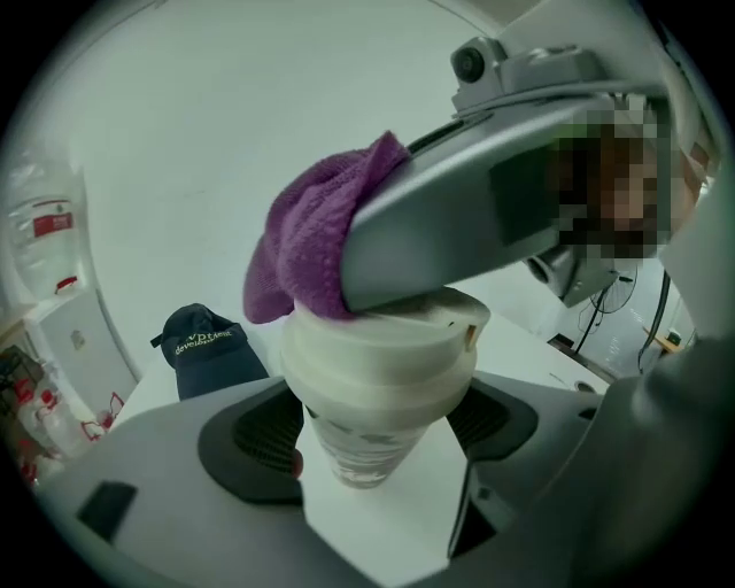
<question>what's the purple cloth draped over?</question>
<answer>It's draped over the end of the grey mechanical part above the white object.</answer>
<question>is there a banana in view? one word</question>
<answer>No</answer>
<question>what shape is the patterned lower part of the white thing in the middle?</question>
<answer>It's a round taper that gets narrower toward the bottom.</answer>
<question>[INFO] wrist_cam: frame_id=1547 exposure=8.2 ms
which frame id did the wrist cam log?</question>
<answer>The wrist cam logged frame id 1547.</answer>
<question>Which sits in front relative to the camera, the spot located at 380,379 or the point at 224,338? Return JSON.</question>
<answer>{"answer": "spot located at 380,379"}</answer>
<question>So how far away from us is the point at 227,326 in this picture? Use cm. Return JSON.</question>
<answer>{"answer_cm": 28.7}</answer>
